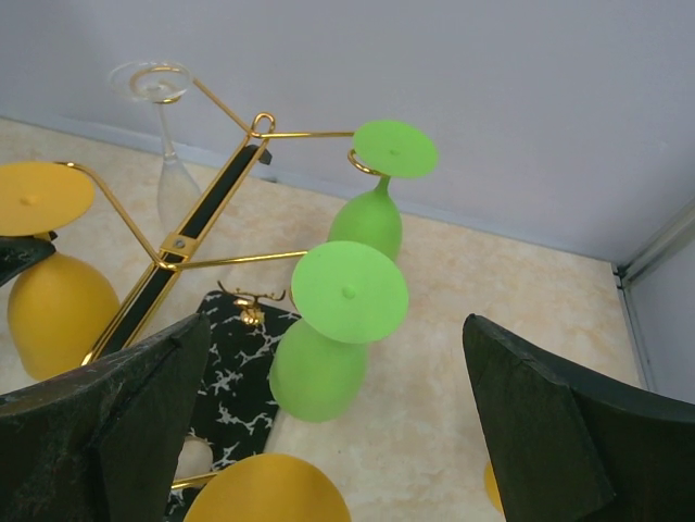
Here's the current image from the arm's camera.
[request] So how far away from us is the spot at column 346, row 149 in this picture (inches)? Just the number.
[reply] 26.8
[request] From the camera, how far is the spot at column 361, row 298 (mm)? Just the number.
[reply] 272
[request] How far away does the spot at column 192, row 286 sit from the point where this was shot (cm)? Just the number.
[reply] 58.0
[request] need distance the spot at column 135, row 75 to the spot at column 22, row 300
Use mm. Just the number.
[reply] 210
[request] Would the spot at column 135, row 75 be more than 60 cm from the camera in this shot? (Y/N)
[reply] N
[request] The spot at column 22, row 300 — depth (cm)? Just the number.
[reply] 30.0
